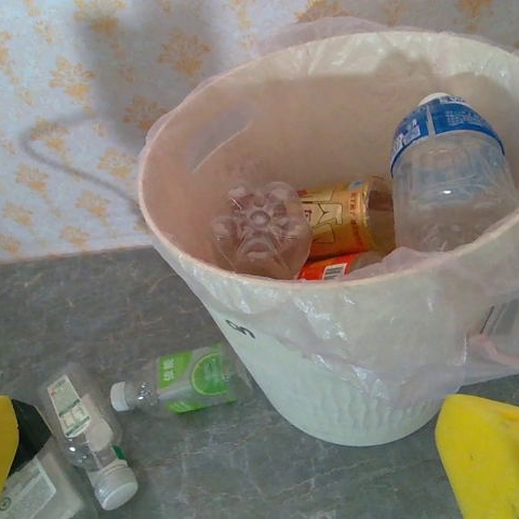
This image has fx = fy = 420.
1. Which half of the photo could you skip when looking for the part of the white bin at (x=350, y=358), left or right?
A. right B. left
B.
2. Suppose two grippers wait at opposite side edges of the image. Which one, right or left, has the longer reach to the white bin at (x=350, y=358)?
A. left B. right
A.
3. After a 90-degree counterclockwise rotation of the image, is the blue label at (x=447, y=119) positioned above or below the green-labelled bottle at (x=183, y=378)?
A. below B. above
B.
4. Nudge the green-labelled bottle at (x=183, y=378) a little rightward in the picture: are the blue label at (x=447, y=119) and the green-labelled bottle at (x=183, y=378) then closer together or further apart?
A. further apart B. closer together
B.
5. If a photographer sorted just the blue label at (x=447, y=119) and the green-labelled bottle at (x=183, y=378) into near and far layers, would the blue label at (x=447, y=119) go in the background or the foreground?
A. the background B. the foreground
B.
